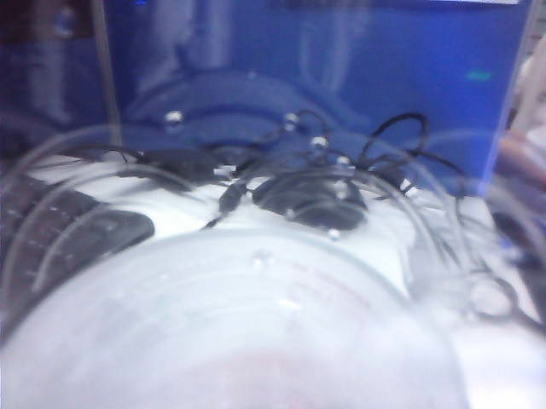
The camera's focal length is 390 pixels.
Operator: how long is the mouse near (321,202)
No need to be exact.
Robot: ~0.10 meters
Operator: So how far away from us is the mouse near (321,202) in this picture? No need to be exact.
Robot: ~0.33 meters
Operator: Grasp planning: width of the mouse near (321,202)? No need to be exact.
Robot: ~0.04 meters
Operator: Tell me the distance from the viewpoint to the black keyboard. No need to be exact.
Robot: ~0.27 meters
